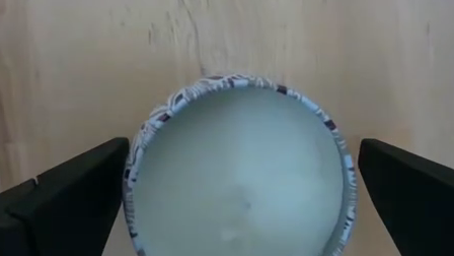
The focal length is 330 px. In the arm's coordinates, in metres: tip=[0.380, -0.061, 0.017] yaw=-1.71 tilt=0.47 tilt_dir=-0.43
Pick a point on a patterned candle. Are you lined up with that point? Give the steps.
Patterned candle: at (240, 178)
Spot straight below the gripper: (246, 151)
Error right in the image ≈ -0.002 m
Error up in the image ≈ -0.008 m
Image right, in the arm's axes = (cos(yaw), sin(yaw)) = (cos(-1.71), sin(-1.71)) = (-0.139, -0.990)
Image up, in the arm's axes = (-sin(yaw), cos(yaw)) = (0.990, -0.139)
Move = error right · image right + error up · image up = -0.002 · (-0.139, -0.990) + (-0.008) · (0.990, -0.139) = (-0.008, 0.003) m
New position = tip + move = (0.380, -0.061) + (-0.008, 0.003) = (0.372, -0.058) m
Length of the move = √((-0.008)² + 0.003²) = 0.009 m
Lined up (within 0.02 m)? 0.009 < 0.02, so yes
